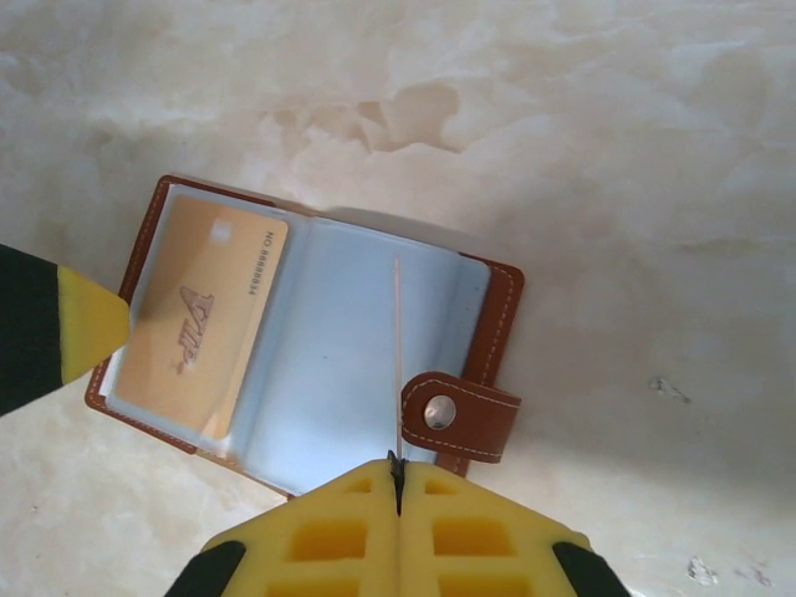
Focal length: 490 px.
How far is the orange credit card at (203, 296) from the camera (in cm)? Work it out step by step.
Physical size ≈ 7.9 cm
Opposite edges: (167, 417), (230, 208)
Apparent size = sqrt((230 - 167)^2 + (417 - 208)^2) = 218 px
Distance from the camera = focal length * physical size / apparent size = 490 * 7.9 / 218 = 17.8 cm
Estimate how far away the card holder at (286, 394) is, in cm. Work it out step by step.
Physical size ≈ 9.2 cm
Opposite edges: (277, 489), (350, 225)
Apparent size = sqrt((350 - 277)^2 + (489 - 225)^2) = 274 px
Distance from the camera = focal length * physical size / apparent size = 490 * 9.2 / 274 = 16.5 cm
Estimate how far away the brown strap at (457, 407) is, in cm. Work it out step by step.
Physical size ≈ 2.1 cm
Opposite edges: (443, 452), (466, 381)
Apparent size = sqrt((466 - 443)^2 + (452 - 381)^2) = 75 px
Distance from the camera = focal length * physical size / apparent size = 490 * 2.1 / 75 = 13.7 cm
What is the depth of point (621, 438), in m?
0.154
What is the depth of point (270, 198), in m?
0.198
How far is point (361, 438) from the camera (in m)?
0.152
